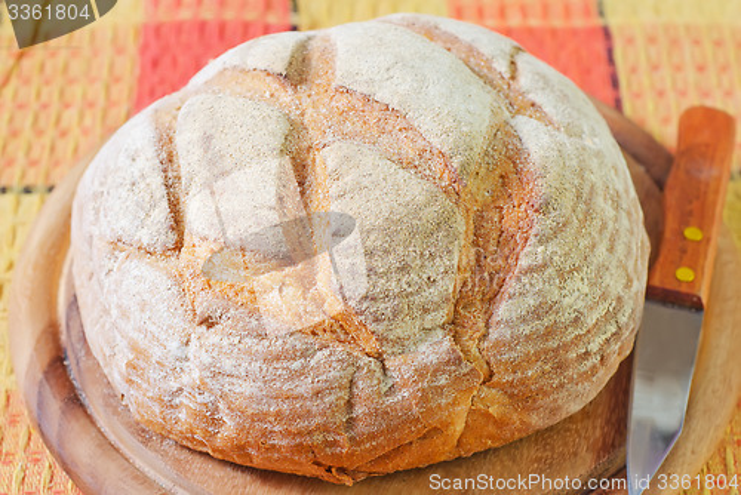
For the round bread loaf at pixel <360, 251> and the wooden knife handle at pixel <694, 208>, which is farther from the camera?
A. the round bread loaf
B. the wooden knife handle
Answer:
B. the wooden knife handle
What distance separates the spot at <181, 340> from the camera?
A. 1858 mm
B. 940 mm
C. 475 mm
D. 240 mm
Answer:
C. 475 mm
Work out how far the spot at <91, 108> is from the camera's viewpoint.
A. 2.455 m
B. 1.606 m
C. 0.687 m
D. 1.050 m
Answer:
C. 0.687 m
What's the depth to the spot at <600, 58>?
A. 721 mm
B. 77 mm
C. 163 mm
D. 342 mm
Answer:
A. 721 mm
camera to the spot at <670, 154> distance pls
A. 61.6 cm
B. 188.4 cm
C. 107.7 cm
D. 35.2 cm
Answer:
A. 61.6 cm
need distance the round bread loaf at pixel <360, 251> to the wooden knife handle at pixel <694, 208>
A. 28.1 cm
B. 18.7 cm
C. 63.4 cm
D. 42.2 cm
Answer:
B. 18.7 cm
